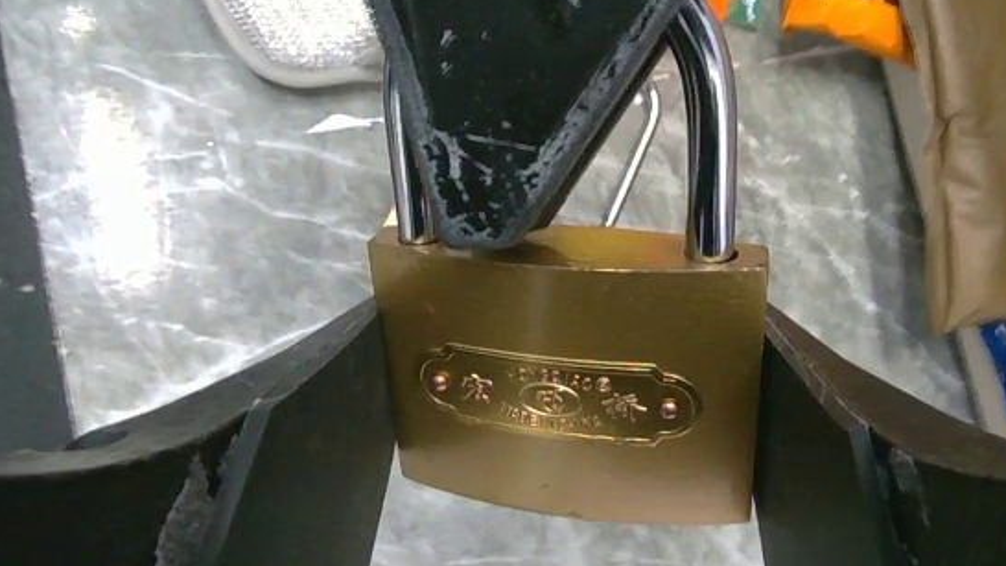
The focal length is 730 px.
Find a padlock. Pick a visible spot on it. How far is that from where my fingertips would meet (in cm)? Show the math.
Where the fingertips would meet: at (569, 313), depth ≈ 14.9 cm
Padlock: at (572, 373), depth ≈ 11.6 cm
Ahead = object depth - fingertip depth = 11.6 - 14.9 = -3.3 cm
Right of the fingertips ≈ 0.2 cm
Down from the fingertips ≈ 0.6 cm
Total distance = √(ahead² + right² + down²) = √((-3.3)² + 0.2² + 0.6²) = 3.4 cm
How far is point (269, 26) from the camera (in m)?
0.292
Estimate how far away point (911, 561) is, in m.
0.063
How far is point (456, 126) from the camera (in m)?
0.096
